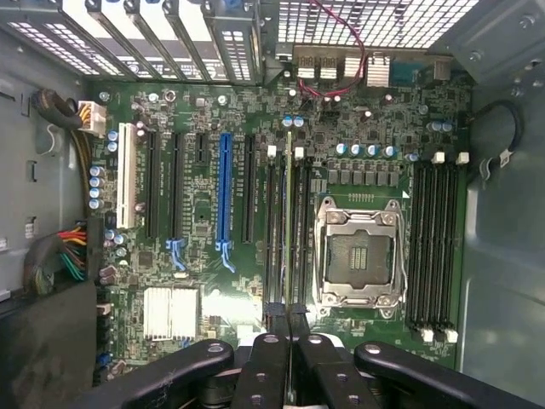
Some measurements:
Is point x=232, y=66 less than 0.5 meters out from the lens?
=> Yes
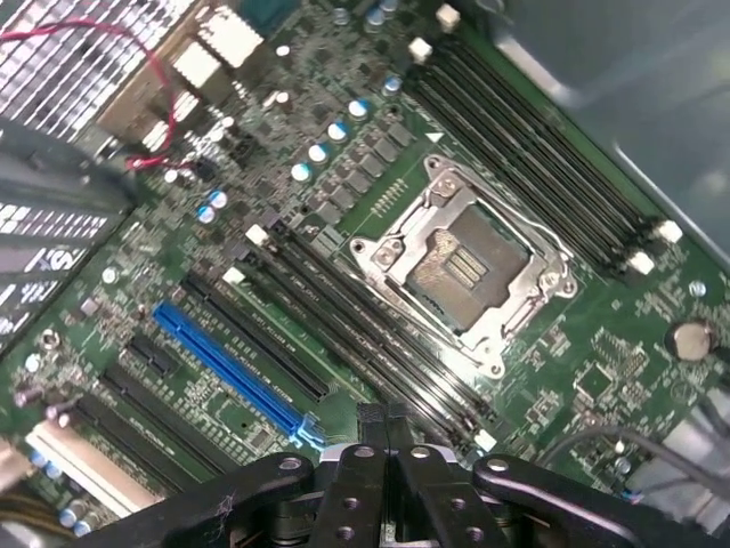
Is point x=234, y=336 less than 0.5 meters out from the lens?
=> Yes
